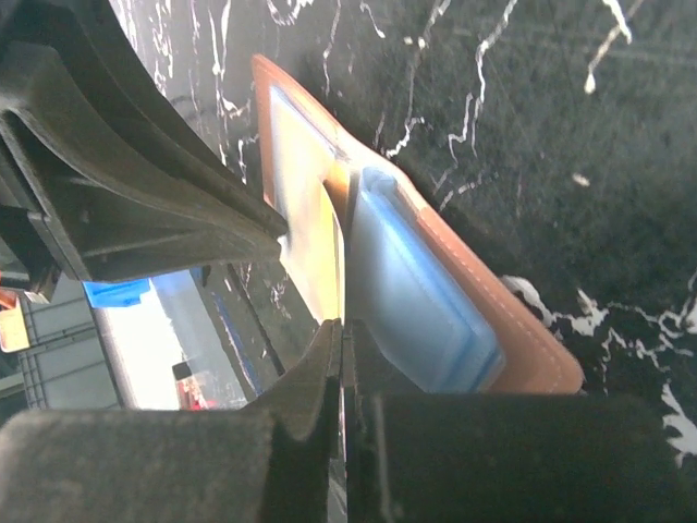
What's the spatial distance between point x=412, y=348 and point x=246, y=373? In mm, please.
They're about 297 mm apart.

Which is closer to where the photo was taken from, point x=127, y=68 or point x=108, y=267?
Point x=127, y=68, it seems.

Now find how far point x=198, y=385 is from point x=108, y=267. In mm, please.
That's roughly 658 mm.

